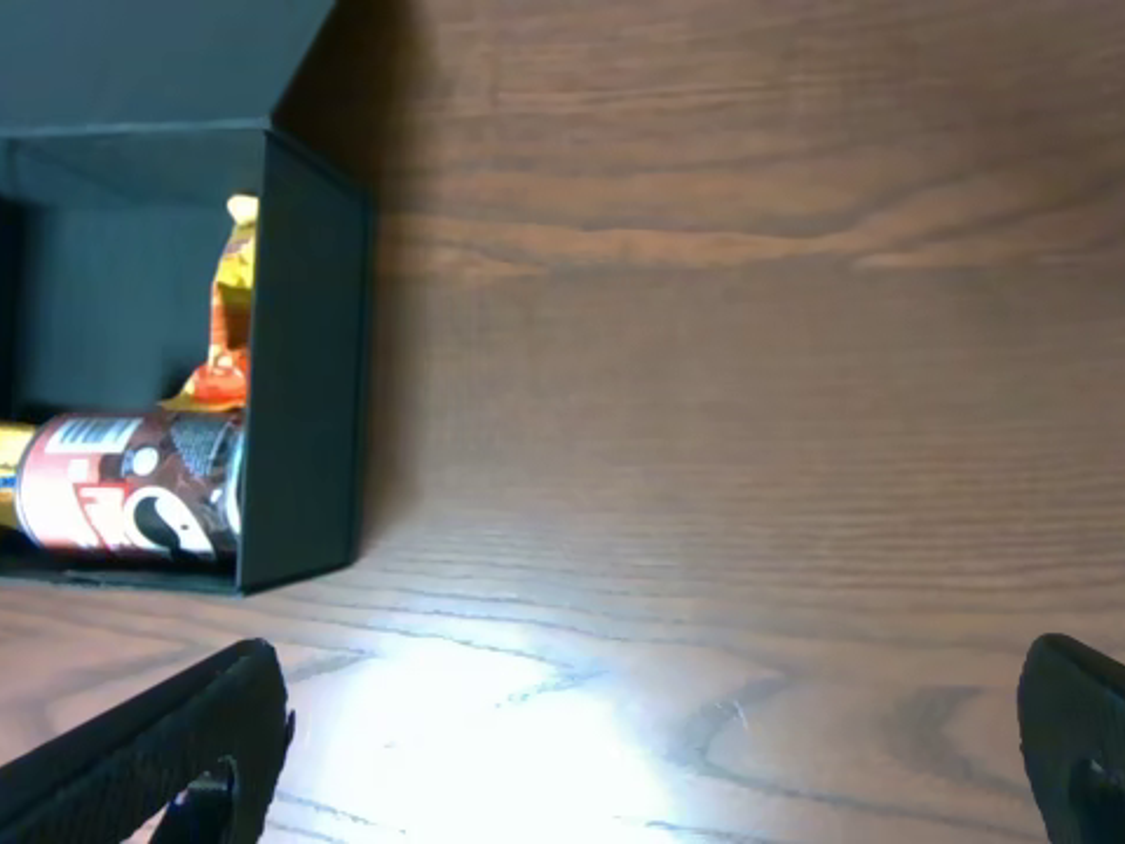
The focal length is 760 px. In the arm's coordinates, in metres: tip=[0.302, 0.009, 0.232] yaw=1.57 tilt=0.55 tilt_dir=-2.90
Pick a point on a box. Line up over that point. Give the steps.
Box: pixel (90, 130)
Going straight down, the gripper lands at: (721, 554)
Error right in the picture ≈ -0.247 m
Error up in the picture ≈ 0.168 m
Picture right, in the arm's axes = (cos(yaw), sin(yaw)) = (cos(1.57), sin(1.57)) = (0.001, 1.000)
Picture up, in the arm's axes = (-sin(yaw), cos(yaw)) = (-1.000, 0.001)
Move = error right * picture right + error up * picture up = -0.247 * (0.001, 1.000) + 0.168 * (-1.000, 0.001) = (-0.168, -0.247) m
Target = tip + move = (0.302, 0.009) + (-0.168, -0.247) = (0.134, -0.238) m
Length of the move = sqrt((-0.168)^2 + (-0.247)^2) = 0.299 m
Already lined up (within 0.02 m)? 0.299 >= 0.02, so no
